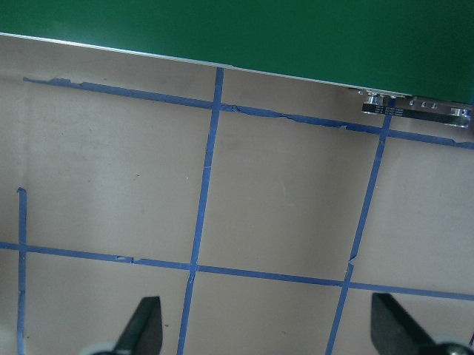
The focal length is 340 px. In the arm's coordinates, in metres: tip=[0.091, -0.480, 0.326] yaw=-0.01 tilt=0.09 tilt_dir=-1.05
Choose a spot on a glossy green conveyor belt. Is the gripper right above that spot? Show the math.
Glossy green conveyor belt: at (401, 46)
Going straight down, the gripper lands at: (236, 178)
Error right in the image ~ 0.185 m
Error up in the image ~ 0.162 m
Image right, in the arm's axes = (cos(yaw), sin(yaw)) = (cos(-0.01), sin(-0.01)) = (1.000, -0.010)
Image up, in the arm's axes = (-sin(yaw), cos(yaw)) = (0.010, 1.000)
Move = error right * image right + error up * image up = 0.185 * (1.000, -0.010) + 0.162 * (0.010, 1.000) = (0.187, 0.160) m
Target = tip + move = (0.091, -0.480) + (0.187, 0.160) = (0.278, -0.320) m
Distance to move = sqrt(0.187**2 + 0.160**2) = 0.246 m
Lined up (within 0.02 m)? 0.246 >= 0.02, so no
